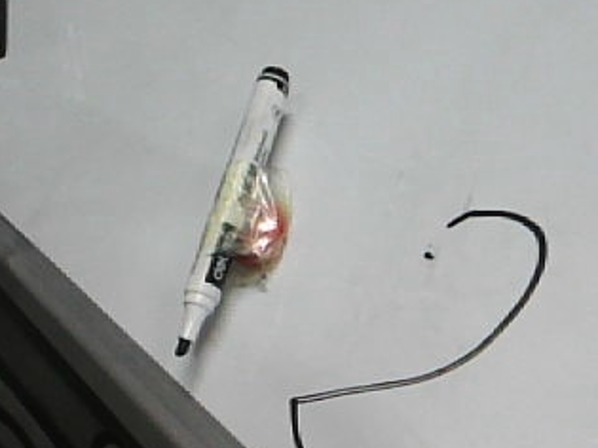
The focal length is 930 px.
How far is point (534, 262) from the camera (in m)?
0.308
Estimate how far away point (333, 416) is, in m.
0.329
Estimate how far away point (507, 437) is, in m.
0.285
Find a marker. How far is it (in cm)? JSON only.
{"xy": [257, 135], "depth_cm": 39.1}
